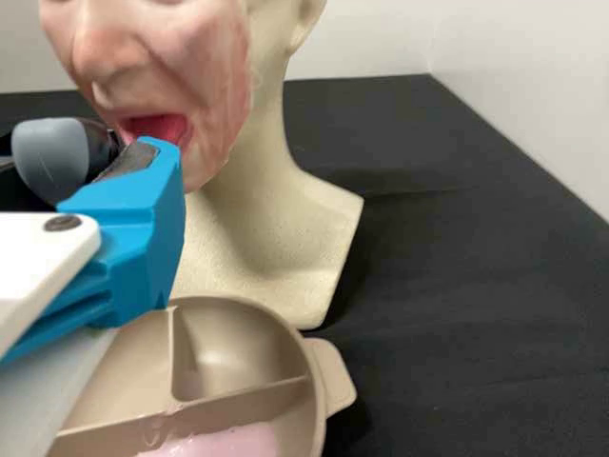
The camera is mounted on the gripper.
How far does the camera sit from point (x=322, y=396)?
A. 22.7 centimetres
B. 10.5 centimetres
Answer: A
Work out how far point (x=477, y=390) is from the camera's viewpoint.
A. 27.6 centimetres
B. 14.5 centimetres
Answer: A
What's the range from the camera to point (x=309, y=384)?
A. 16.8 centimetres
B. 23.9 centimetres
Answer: B
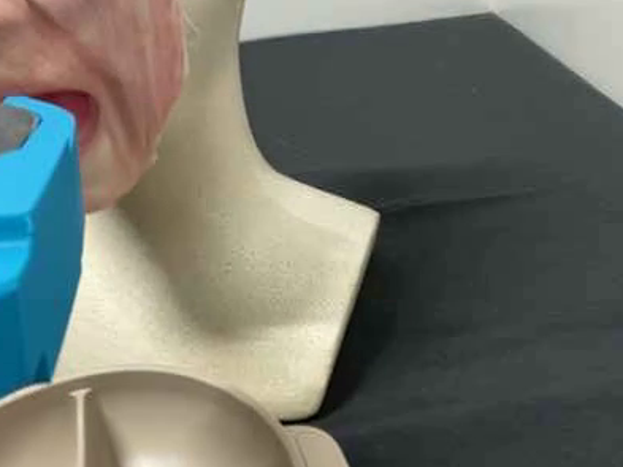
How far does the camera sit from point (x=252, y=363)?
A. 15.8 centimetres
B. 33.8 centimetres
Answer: B
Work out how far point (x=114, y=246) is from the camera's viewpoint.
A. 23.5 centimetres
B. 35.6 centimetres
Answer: B
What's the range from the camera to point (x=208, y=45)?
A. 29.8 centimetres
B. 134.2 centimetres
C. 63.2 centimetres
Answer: A
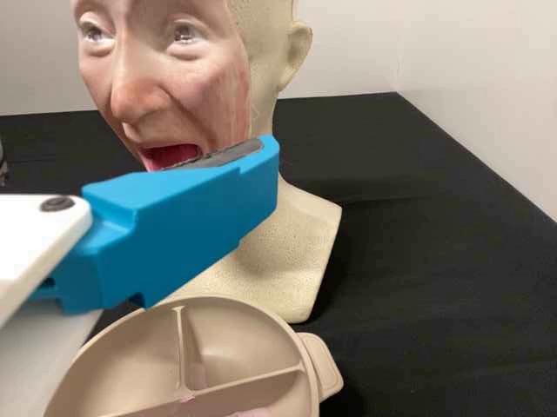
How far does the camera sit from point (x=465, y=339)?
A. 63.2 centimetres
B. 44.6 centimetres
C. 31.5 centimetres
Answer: C
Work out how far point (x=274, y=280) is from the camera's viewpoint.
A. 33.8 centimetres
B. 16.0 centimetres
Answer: A
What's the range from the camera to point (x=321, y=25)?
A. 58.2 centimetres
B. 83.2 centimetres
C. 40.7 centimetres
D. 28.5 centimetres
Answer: B
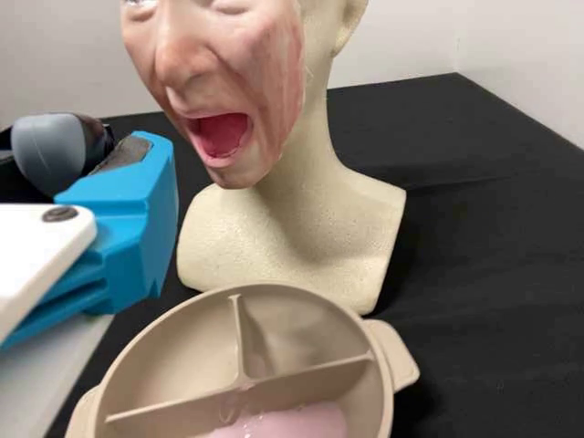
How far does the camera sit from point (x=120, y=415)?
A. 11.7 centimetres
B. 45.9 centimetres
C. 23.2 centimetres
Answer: C
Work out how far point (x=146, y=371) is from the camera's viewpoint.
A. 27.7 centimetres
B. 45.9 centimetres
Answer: A
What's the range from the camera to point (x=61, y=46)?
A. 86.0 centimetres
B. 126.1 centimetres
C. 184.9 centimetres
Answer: A
